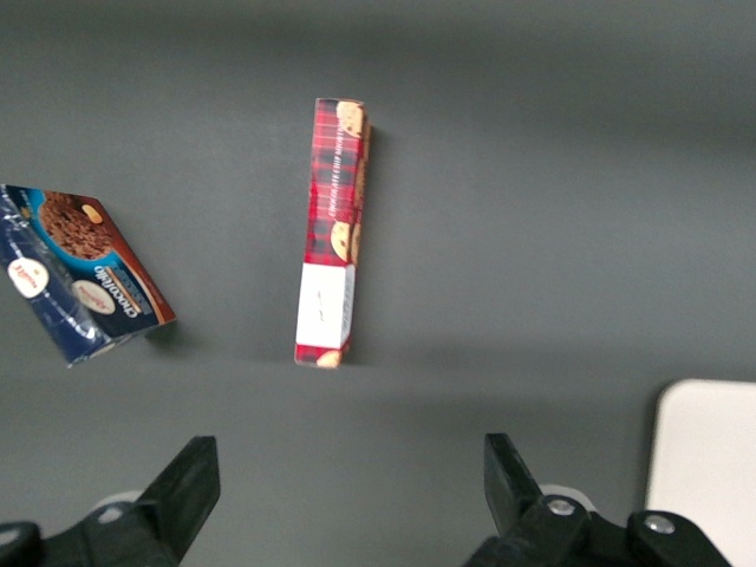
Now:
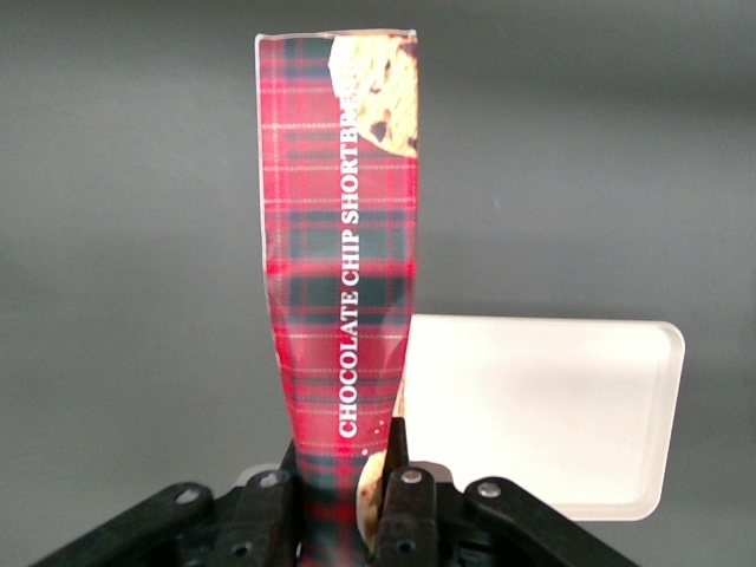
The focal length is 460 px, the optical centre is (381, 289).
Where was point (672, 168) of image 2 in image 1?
out of view
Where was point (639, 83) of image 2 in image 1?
out of view
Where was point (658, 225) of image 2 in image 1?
out of view
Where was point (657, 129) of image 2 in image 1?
out of view
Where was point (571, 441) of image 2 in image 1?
out of view
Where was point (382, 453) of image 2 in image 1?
moved
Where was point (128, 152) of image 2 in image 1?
[416, 198]
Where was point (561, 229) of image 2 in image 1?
out of view
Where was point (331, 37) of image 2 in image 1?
moved
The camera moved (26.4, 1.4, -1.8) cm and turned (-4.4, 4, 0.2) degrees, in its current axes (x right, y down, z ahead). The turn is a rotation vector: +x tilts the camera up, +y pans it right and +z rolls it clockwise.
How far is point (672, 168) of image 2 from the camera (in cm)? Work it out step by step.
In image 1: out of view, so can't triangulate
Depth ≈ 48.9 cm
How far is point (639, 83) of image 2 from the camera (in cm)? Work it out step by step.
In image 1: out of view, so can't triangulate
Depth ≈ 47.7 cm
